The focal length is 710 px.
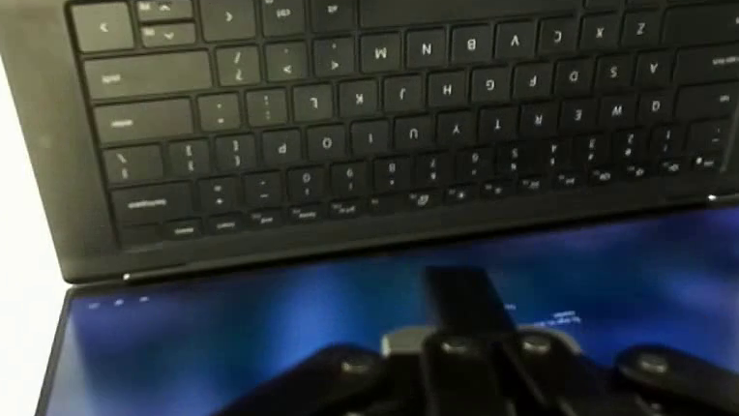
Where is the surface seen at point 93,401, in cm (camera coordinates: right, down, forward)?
(-9.8, 6.8, 24.2)

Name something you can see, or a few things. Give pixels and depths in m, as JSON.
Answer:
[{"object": "whole keyboard", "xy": [415, 93], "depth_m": 0.299}]

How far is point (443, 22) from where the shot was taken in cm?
29.1

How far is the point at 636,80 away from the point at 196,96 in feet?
0.63

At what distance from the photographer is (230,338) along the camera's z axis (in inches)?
10.77

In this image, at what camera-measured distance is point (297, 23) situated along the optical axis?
0.27m

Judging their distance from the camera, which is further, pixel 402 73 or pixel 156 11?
pixel 402 73

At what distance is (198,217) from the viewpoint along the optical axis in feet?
0.98

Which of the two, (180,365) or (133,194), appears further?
(133,194)

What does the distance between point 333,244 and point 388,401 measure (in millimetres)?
203

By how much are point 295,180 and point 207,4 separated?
80mm

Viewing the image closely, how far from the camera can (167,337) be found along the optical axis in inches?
10.75

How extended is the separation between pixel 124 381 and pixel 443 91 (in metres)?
0.17

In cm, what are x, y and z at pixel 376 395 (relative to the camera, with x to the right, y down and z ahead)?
(0.1, 3.1, 11.7)

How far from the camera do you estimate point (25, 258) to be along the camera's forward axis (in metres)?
0.30

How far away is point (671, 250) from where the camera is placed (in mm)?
331

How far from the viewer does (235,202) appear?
29.9cm
